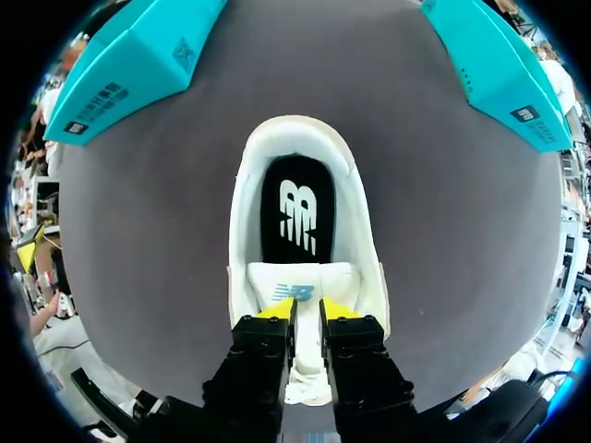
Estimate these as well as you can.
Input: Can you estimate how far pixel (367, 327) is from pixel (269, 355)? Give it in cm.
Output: 4.7
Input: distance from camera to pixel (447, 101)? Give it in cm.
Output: 18.0
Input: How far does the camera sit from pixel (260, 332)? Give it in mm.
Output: 79
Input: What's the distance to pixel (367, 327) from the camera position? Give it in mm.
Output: 81
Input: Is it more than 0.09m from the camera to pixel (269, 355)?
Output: nope
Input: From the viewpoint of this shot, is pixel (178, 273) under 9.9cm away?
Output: nope
